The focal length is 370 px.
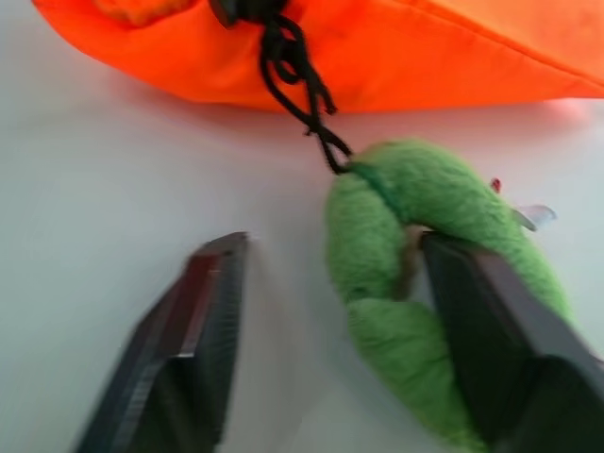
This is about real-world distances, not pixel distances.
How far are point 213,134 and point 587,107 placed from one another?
145 mm

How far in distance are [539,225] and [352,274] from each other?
6.3 centimetres

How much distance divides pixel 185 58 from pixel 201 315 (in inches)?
2.97

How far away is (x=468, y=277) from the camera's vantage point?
7.6cm

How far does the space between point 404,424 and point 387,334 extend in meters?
0.019

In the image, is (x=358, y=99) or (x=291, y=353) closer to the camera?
(x=291, y=353)

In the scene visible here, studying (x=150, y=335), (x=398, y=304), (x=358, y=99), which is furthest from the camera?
(x=358, y=99)

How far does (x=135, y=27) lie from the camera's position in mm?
106

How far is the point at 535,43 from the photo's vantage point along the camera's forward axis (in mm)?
111

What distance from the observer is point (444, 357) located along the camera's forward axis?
0.078m

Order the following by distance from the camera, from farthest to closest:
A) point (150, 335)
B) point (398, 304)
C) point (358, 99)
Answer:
point (358, 99) → point (398, 304) → point (150, 335)

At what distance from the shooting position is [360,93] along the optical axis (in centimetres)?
11.1

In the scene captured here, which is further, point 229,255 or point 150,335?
point 229,255

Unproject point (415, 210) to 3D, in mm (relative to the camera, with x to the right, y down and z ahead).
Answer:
(29, -4, 92)

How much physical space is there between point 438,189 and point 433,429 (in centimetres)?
5.2

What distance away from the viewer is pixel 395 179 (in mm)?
92

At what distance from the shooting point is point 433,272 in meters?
0.091

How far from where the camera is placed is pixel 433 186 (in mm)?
89

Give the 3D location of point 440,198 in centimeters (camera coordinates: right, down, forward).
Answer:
(3.4, -0.7, 8.9)

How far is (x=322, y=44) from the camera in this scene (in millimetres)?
98

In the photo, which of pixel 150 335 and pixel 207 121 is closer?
pixel 150 335

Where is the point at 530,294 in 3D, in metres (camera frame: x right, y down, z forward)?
(0.043, 0.013, 0.068)
